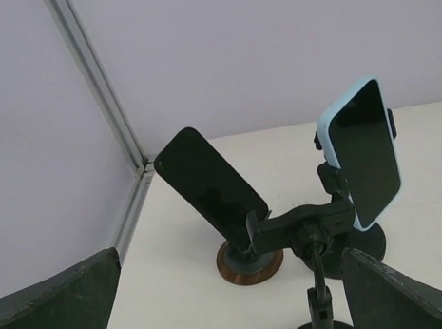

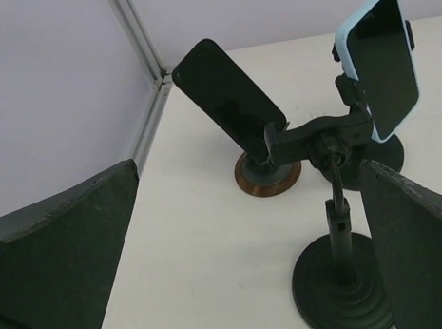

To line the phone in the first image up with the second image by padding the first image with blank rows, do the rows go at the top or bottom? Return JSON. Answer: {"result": "bottom"}
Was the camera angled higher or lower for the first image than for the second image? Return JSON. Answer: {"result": "higher"}
